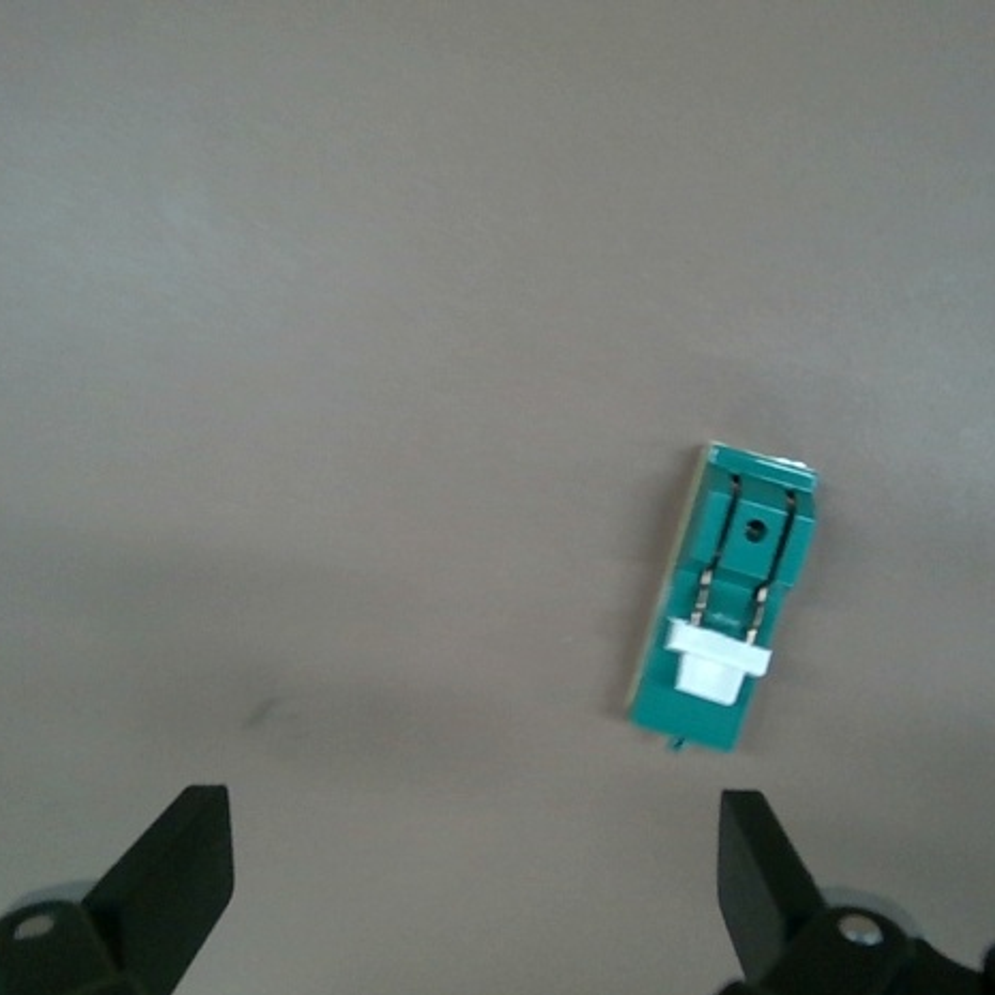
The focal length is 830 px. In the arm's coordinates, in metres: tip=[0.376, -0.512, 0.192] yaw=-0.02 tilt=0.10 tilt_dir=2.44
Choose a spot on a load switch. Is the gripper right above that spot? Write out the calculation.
Load switch: at (730, 621)
Where the gripper would land: (538, 650)
Gap right in the image ≈ 0.078 m
Gap up in the image ≈ 0.018 m
Image right, in the arm's axes = (cos(yaw), sin(yaw)) = (cos(-0.02), sin(-0.02)) = (1.000, -0.020)
Image up, in the arm's axes = (-sin(yaw), cos(yaw)) = (0.020, 1.000)
Move = gap right × image right + gap up × image up = 0.078 × (1.000, -0.020) + 0.018 × (0.020, 1.000) = (0.078, 0.016) m
Target = tip + move = (0.376, -0.512) + (0.078, 0.016) = (0.454, -0.496) m
Distance to move = √(0.078² + 0.016²) = 0.080 m
Lined up (within 0.02 m)? 0.080 ≥ 0.02, so no
